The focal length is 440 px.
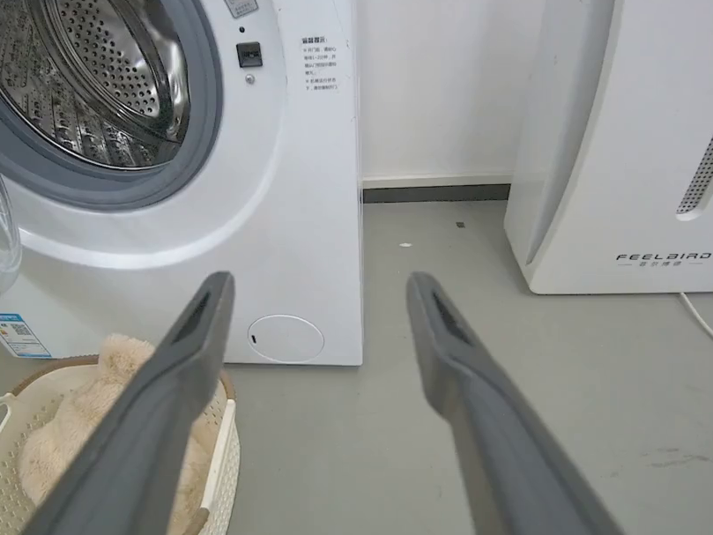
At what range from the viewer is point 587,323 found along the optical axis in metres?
0.771

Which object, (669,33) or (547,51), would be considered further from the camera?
(547,51)

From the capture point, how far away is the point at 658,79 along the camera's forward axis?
21.34 inches

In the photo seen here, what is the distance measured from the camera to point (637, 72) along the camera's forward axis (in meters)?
0.537

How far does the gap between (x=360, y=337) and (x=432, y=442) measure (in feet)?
0.570

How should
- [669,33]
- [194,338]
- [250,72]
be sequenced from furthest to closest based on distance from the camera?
1. [669,33]
2. [250,72]
3. [194,338]

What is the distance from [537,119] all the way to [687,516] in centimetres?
57.5

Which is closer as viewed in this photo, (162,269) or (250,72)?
(250,72)

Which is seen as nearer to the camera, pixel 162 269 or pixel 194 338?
pixel 194 338

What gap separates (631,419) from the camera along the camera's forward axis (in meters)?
0.635

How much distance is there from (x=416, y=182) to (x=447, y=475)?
656 millimetres

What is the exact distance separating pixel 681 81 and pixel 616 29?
0.107m

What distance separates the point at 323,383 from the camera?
2.259ft

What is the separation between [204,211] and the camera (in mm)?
513

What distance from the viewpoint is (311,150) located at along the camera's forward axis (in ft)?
1.447

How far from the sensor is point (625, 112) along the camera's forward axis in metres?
0.571

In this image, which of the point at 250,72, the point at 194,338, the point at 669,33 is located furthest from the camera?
the point at 669,33

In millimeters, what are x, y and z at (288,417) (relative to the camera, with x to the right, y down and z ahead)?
(-102, 223, 644)

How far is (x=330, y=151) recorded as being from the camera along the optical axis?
0.441 meters

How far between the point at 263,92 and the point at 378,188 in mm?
635

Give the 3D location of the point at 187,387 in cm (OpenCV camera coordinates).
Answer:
(-3.2, 2.2, 7.9)

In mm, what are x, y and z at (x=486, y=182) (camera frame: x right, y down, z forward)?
(298, -197, 1036)

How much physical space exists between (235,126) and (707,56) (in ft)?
1.789
